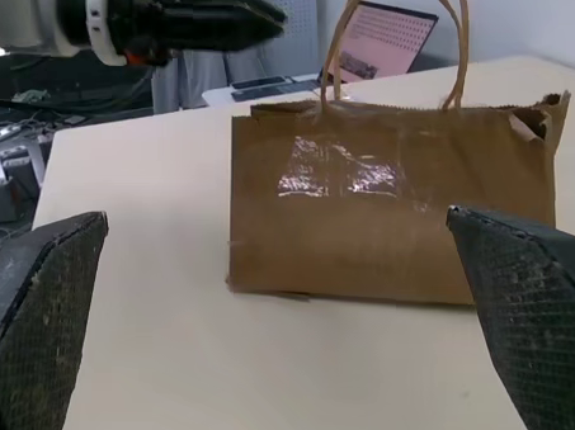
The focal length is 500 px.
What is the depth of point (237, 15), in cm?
32.7
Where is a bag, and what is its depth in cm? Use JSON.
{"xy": [344, 187], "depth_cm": 33.5}
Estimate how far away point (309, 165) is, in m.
0.340
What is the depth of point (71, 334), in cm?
8.1
